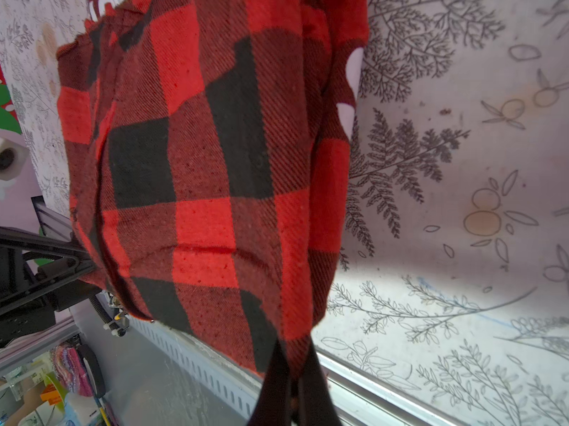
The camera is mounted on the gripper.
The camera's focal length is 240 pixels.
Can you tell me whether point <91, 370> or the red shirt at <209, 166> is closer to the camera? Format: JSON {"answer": "red shirt at <209, 166>"}
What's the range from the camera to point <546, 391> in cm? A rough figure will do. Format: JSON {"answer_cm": 10}
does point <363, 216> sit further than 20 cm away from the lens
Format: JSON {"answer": false}
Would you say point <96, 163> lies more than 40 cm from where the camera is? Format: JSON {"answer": false}
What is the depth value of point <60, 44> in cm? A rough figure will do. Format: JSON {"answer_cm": 28}
